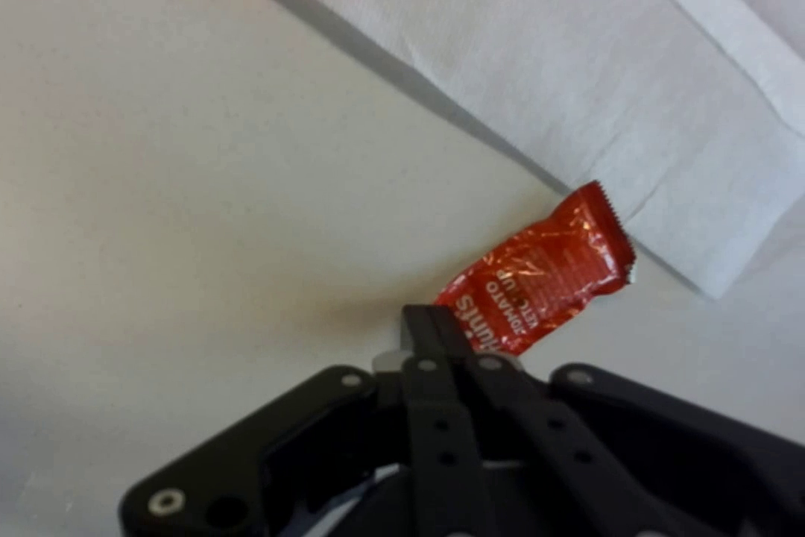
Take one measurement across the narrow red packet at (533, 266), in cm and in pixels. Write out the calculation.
Actual size ~ 3.2 cm
Edges: (512, 236), (570, 318)
Size in the image = sqrt((570 - 512)**2 + (318 - 236)**2) = 100 px
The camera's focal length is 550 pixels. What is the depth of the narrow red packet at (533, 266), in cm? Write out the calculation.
Distance from the camera = focal length * actual size / size in the image = 550 * 3.2 / 100 = 17.6 cm
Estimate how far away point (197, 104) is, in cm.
14.7
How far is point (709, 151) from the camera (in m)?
0.173
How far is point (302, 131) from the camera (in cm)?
15.3
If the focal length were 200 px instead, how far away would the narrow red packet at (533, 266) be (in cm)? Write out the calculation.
Distance from the camera = focal length * actual size / size in the image = 200 * 3.2 / 100 = 6.4 cm
